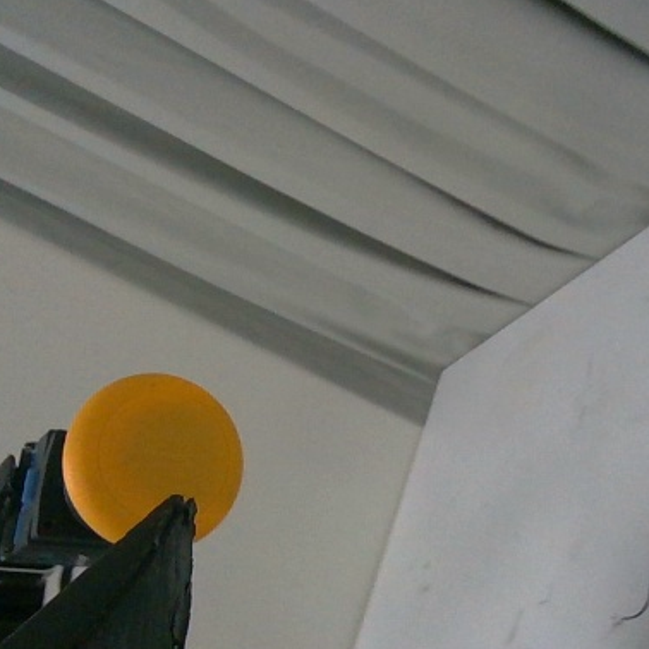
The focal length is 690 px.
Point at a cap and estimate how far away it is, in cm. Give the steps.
Position in the image: (151, 457)
Edge pixels: (62, 460), (242, 453)
Apparent span = √((242 − 62)² + (460 − 453)²) = 180 px
Physical span ≈ 3.7 cm
Distance from the camera = focal length × physical span / apparent span = 690 × 3.7 / 180 = 14.2 cm
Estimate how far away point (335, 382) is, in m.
0.946
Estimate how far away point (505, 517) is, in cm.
65.6
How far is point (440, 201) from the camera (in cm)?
65.8
